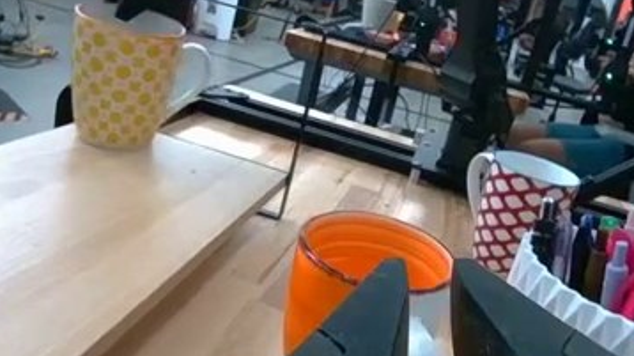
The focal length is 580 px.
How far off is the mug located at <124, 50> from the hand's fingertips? 16.4 in
